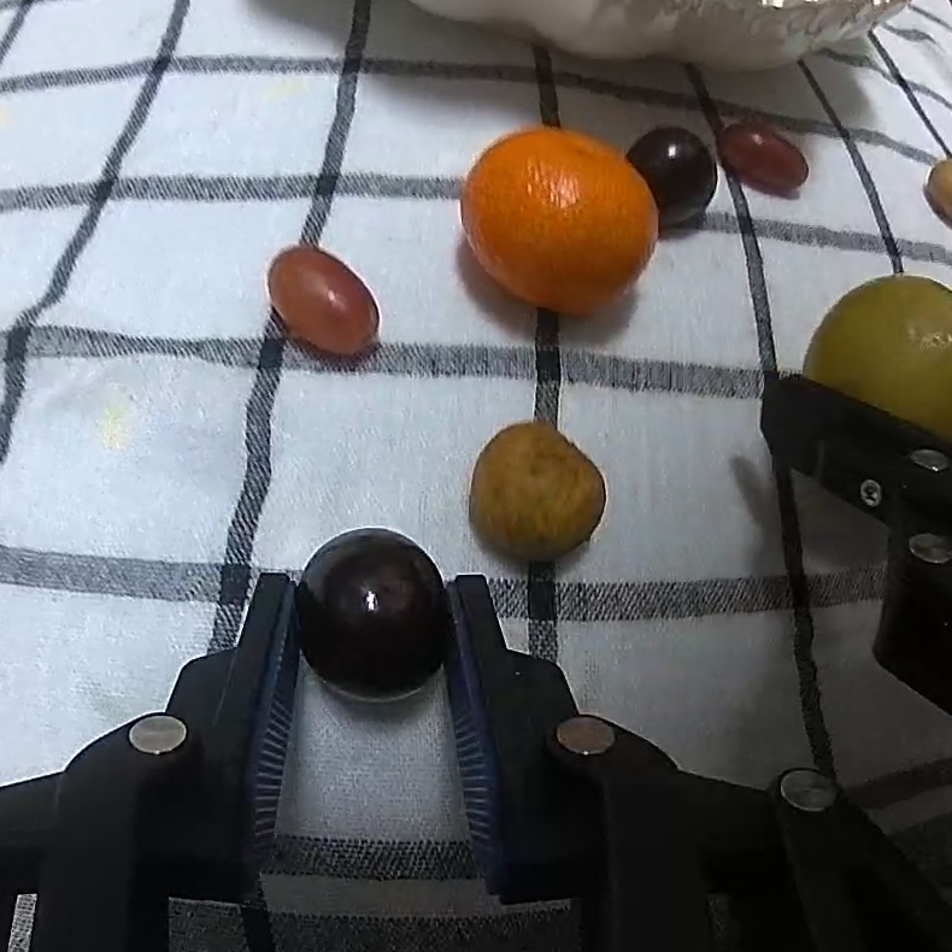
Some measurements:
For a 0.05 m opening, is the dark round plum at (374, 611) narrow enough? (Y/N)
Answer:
Y
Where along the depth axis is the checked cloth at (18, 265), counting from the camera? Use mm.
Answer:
~172 mm
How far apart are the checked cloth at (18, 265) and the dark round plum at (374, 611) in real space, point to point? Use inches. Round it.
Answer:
~5 in
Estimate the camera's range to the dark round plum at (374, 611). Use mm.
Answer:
~106 mm
